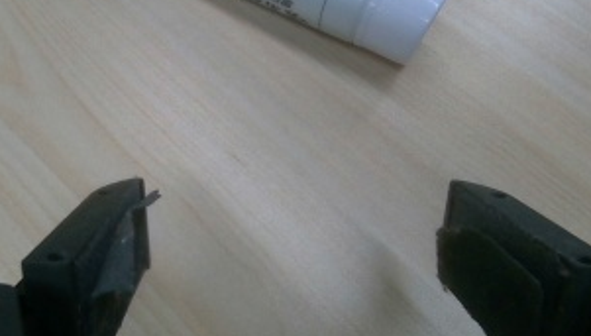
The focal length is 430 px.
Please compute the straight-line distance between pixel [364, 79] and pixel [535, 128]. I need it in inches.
2.3
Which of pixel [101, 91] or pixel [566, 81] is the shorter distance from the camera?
pixel [101, 91]
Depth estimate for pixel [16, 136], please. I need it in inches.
5.0
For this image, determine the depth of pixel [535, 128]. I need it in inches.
5.9
